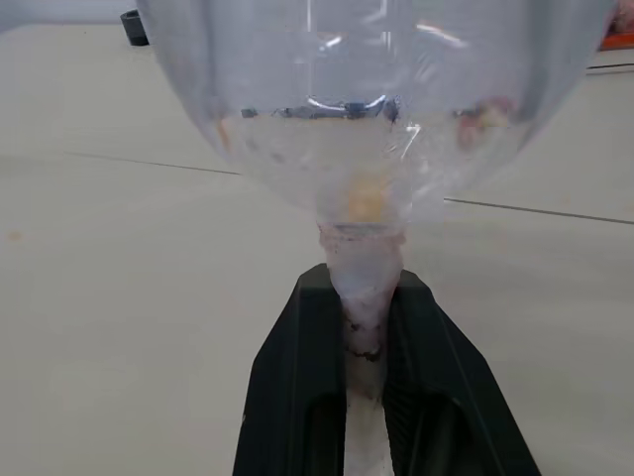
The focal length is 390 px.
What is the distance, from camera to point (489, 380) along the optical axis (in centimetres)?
6.3

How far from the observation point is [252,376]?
0.062 metres

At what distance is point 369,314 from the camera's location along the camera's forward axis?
0.239ft

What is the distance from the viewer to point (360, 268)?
0.070 meters

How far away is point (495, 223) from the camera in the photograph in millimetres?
187

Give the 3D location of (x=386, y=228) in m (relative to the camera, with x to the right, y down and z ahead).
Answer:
(0.013, -0.002, 0.069)

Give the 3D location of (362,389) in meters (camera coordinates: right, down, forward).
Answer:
(0.009, 0.030, 0.076)

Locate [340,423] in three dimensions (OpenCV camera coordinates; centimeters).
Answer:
(0.4, 2.9, 6.0)

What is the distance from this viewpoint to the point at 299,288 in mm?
74

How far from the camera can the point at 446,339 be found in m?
0.066

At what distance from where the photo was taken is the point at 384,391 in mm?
75

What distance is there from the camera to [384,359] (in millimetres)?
75
